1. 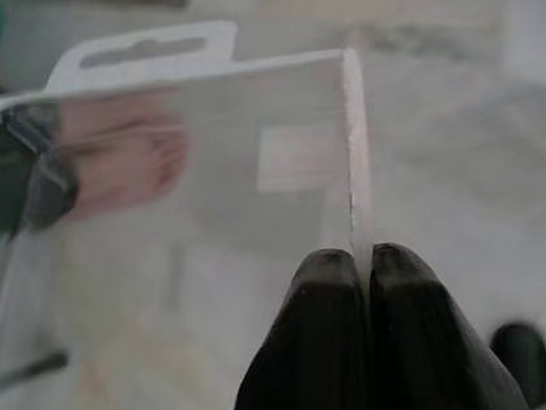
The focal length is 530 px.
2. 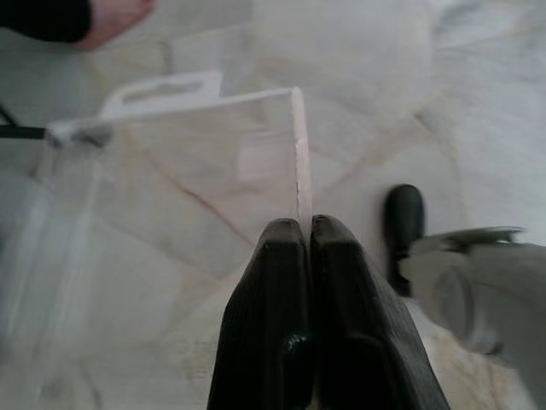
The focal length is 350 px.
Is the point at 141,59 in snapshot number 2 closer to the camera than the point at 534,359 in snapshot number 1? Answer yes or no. no
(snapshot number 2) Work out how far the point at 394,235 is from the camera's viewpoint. approximately 592 millimeters
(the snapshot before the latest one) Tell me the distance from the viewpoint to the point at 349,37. approximately 717 millimeters
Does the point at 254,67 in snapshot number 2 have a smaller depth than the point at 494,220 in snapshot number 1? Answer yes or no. no
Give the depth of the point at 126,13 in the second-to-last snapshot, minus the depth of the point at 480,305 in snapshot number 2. 604 millimeters
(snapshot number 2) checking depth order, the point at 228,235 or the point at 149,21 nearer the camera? the point at 228,235
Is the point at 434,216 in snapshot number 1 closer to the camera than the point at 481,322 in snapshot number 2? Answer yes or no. no
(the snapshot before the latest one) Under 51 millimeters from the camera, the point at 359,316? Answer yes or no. no
